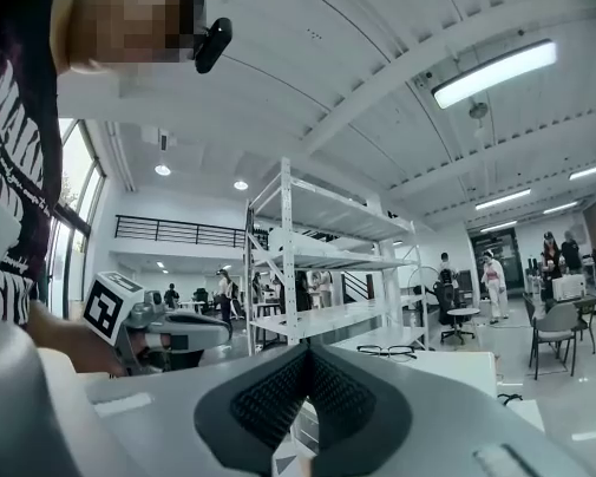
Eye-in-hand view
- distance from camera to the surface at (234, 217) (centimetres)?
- 712.5 centimetres
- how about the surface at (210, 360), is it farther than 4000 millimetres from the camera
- nope
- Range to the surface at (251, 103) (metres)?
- 1.524 metres
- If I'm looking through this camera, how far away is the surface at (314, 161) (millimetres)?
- 2056 millimetres
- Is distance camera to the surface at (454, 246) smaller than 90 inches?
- nope
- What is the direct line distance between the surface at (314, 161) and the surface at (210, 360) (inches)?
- 116.8 inches
